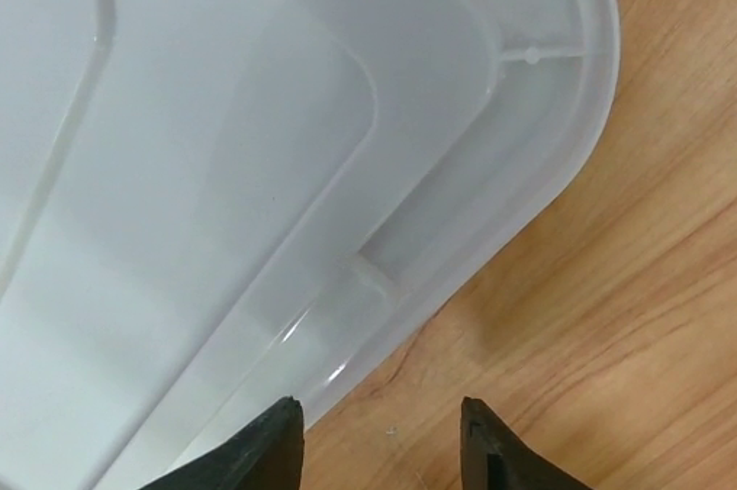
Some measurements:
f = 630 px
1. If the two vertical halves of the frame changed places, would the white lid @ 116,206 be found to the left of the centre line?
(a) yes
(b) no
(b)
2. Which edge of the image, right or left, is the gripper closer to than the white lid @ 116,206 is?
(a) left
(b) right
(b)
